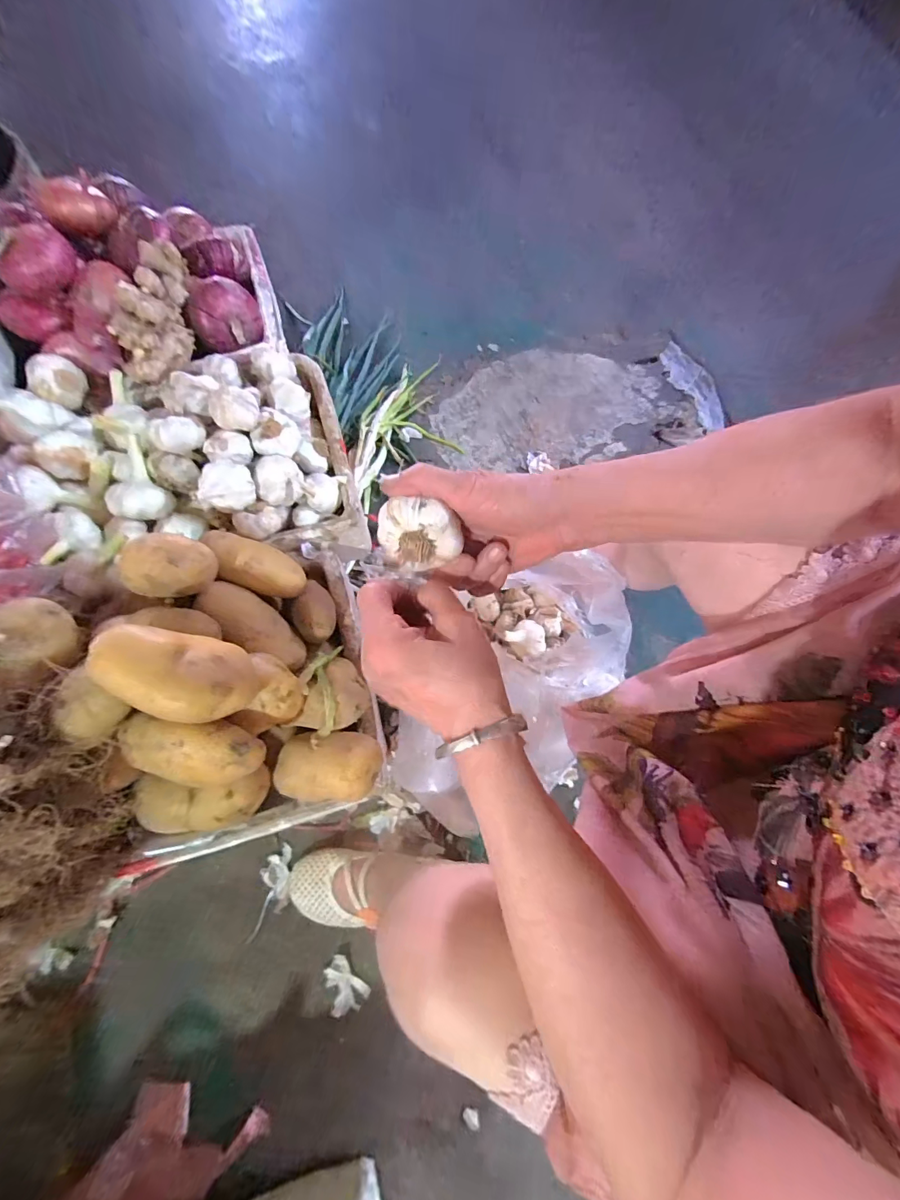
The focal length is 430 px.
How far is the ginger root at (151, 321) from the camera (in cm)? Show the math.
Endpoints: (142, 240), (156, 385)
Actual span ≈ 19.3 cm
Span in the image = √((156 − 142)² + (385 − 240)²) = 146 px
Depth = focal length × actual span ÷ span in the image = 430 × 19.3 ÷ 146 = 56.8 cm
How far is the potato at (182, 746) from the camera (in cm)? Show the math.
Endpoints: (118, 745), (265, 758)
Actual span ≈ 13.1 cm
Span in the image = √((265 − 118)² + (758 − 745)²) = 148 px
Depth = focal length × actual span ÷ span in the image = 430 × 13.1 ÷ 148 = 38.1 cm
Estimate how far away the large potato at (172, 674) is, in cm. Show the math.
Endpoints: (85, 659), (259, 690)
Actual span ≈ 15.1 cm
Span in the image = √((259 − 85)² + (690 − 659)²) = 177 px
Depth = focal length × actual span ÷ span in the image = 430 × 15.1 ÷ 177 = 36.7 cm
